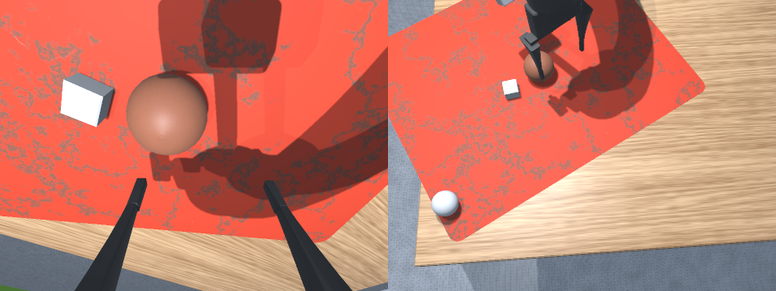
<question>How distant is the ball located at (166, 114) from the block located at (85, 99)? Use a full sentence.</question>
<answer>The block located at (85, 99) and the ball located at (166, 114) are 7.0 cm apart.</answer>
<question>What's the camera depth reading for the spot at pixel (262, 106)? Use a full sentence.</question>
<answer>The distance between the lens and the spot at pixel (262, 106) is 15.5 cm.</answer>
<question>Figure out whether the ball located at (166, 114) or the block located at (85, 99) is nearer the camera. Use a full sentence.</question>
<answer>Depth-wise, of the block located at (85, 99) and the ball located at (166, 114), the nearer is the ball.</answer>
<question>Taking depth into account, what's the distance between the spot at pixel (9, 74) and the spot at pixel (325, 143)? Use a full sentence.</question>
<answer>Measured point to point, the spot at pixel (9, 74) and the spot at pixel (325, 143) are 28.2 cm apart.</answer>
<question>distance camera the spot at pixel (265, 149)
Use a full sentence.</question>
<answer>The picture puts the spot at pixel (265, 149) at a depth of 18.1 cm.</answer>
